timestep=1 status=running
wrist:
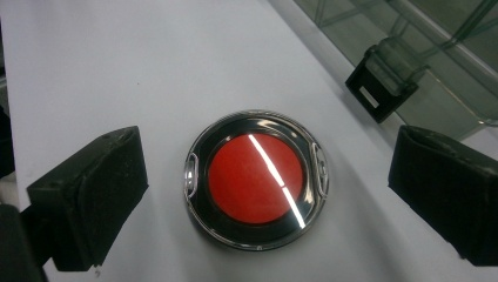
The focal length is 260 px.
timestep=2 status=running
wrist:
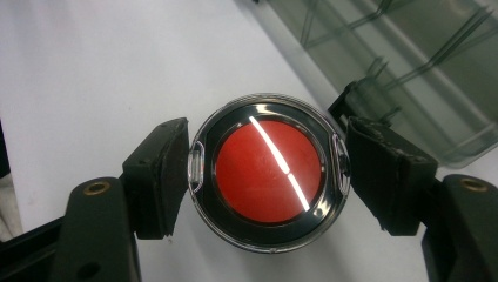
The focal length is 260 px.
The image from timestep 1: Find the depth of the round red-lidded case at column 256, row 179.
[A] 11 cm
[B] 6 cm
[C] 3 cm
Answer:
[A] 11 cm
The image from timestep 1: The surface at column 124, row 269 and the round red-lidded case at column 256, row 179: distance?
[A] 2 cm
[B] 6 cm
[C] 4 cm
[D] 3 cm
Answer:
[B] 6 cm
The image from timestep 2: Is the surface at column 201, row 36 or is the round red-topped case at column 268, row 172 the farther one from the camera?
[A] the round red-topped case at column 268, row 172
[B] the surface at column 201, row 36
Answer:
[B] the surface at column 201, row 36
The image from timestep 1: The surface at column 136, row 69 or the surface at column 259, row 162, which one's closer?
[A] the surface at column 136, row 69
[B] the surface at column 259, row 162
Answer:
[B] the surface at column 259, row 162
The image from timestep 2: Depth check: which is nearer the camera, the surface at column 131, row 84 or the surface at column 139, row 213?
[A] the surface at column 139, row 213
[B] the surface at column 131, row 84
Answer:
[A] the surface at column 139, row 213
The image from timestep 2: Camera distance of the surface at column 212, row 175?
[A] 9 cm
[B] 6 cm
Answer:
[A] 9 cm
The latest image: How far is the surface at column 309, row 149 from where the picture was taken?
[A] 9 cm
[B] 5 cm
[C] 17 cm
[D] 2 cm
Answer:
[A] 9 cm
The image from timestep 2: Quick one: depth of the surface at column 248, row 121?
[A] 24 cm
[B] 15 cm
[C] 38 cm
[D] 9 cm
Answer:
[D] 9 cm
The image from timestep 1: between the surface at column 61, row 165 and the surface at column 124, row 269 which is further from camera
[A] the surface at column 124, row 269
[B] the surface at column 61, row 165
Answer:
[A] the surface at column 124, row 269
